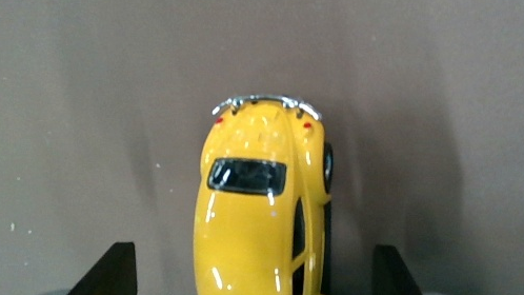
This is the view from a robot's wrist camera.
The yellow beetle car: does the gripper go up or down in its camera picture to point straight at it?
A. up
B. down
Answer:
A
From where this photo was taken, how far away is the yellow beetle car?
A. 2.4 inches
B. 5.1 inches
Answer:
B
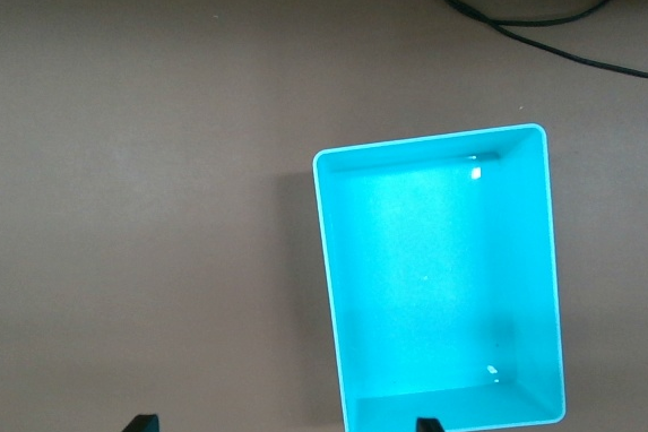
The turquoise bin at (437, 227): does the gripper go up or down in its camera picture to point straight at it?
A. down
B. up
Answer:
B
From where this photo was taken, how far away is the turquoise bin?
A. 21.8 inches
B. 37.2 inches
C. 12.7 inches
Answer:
A
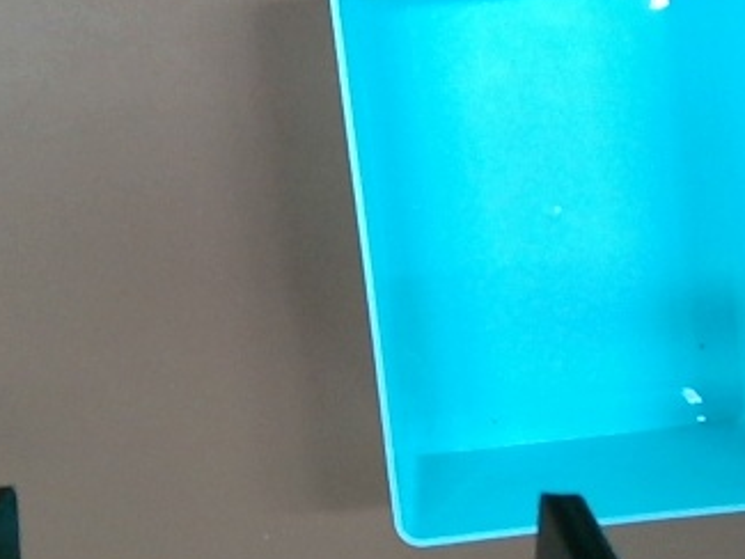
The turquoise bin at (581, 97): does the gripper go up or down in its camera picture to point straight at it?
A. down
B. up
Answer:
B
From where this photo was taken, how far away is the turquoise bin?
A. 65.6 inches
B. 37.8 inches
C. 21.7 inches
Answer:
C
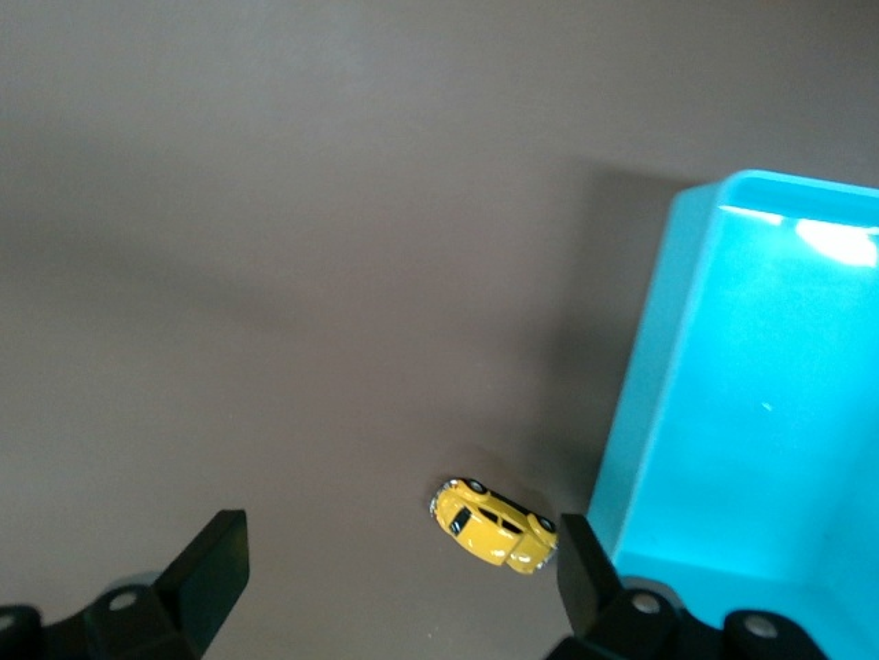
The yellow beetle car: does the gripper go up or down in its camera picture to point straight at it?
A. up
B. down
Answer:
B
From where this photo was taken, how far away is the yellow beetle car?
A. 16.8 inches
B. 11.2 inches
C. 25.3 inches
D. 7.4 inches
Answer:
A
